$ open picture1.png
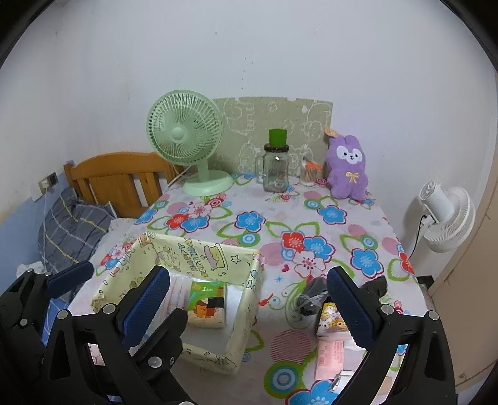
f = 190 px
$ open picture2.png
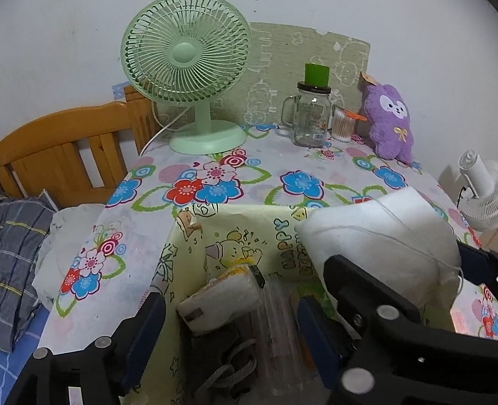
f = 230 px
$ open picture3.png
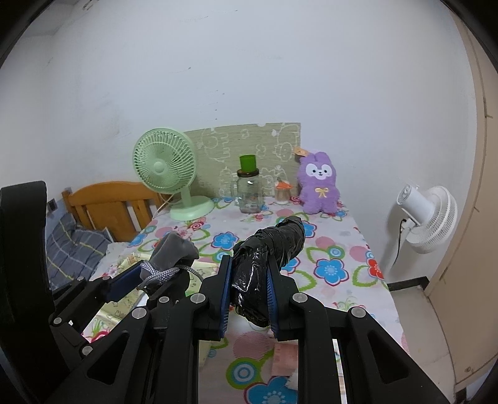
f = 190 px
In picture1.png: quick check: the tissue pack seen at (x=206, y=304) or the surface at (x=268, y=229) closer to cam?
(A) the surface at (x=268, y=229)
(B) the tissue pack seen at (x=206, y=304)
(B)
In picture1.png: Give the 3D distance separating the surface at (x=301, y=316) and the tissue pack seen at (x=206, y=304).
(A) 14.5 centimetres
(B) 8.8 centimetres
(A)
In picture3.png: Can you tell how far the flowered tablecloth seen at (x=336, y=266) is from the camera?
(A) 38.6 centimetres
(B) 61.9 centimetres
(A)
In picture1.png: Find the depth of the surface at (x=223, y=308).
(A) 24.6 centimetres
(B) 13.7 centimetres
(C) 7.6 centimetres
(A)
